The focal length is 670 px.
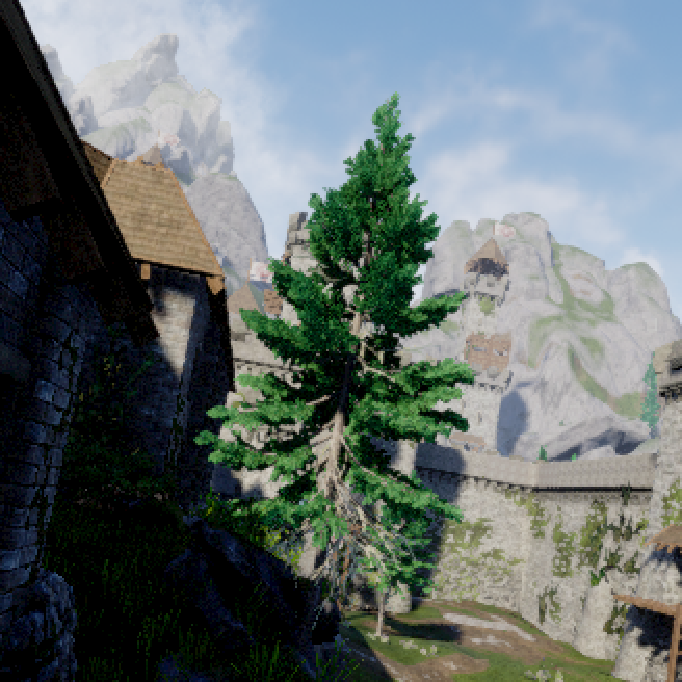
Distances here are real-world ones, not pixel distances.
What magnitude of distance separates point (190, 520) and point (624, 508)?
50158 mm

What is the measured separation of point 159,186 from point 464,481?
56686 mm

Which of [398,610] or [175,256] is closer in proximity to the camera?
[175,256]

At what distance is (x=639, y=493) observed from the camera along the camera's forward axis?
5120 centimetres

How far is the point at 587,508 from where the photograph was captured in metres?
58.4

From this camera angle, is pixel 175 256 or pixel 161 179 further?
pixel 161 179

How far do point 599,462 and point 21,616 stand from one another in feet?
191

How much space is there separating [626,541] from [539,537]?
15551 millimetres

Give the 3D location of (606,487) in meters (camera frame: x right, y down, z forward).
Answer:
(22.23, 12.59, 55.43)

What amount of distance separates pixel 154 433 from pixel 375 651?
2654cm

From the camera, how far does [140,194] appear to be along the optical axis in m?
18.2

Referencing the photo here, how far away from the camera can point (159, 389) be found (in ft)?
53.2

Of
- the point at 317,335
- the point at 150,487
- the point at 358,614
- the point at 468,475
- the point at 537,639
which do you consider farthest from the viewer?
the point at 468,475

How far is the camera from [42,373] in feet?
18.8

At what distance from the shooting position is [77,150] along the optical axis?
7.18 m

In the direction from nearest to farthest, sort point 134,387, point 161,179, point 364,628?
point 134,387 → point 161,179 → point 364,628

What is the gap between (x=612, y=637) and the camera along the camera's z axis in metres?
49.5

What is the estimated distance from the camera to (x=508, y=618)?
59.6 metres

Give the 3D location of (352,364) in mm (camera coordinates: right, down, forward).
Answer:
(190, 515, 12277)

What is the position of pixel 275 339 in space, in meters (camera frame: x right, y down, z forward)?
(-1.22, 0.06, 12.31)

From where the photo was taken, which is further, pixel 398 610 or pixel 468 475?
pixel 468 475

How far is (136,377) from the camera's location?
1584cm

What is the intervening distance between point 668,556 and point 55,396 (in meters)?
44.4
